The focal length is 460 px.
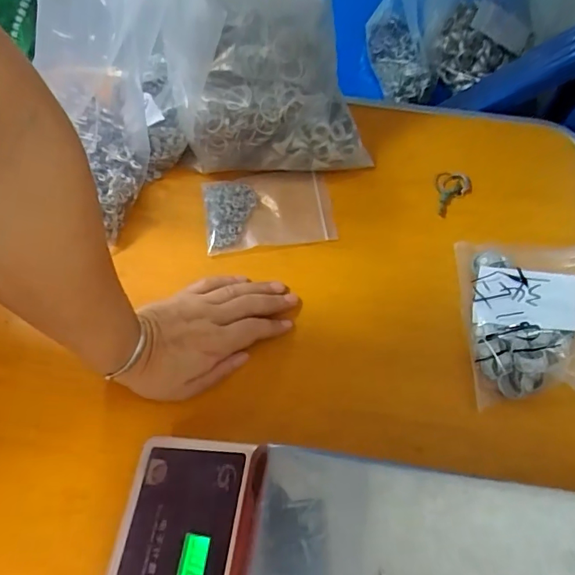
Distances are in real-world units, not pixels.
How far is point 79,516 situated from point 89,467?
0.034 meters

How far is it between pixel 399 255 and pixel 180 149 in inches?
9.17

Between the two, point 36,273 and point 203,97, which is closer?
point 36,273

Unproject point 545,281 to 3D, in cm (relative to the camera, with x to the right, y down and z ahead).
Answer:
(20.1, -0.5, 35.9)

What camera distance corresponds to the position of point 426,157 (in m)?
0.451

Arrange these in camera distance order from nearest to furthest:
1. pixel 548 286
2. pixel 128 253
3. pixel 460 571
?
pixel 460 571 < pixel 548 286 < pixel 128 253

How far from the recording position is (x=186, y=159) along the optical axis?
462 mm

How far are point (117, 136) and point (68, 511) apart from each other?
0.335 meters

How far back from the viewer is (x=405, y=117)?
1.553 ft

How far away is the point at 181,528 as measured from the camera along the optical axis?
0.279 meters

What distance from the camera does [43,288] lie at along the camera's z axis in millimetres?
247

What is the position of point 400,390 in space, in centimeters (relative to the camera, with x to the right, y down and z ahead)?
(9.0, 8.2, 36.5)

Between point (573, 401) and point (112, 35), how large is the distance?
0.494 metres

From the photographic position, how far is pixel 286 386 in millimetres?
376

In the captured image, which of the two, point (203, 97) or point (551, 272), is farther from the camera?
point (203, 97)

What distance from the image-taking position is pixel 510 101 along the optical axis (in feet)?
1.518

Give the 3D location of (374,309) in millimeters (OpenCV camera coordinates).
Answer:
(75, 19, 399)

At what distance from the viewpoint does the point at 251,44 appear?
374 millimetres

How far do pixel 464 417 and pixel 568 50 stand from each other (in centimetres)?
34.6

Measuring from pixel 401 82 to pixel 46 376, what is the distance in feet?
1.793

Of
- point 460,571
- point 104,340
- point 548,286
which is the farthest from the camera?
point 548,286

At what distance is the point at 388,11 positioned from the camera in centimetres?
61.9
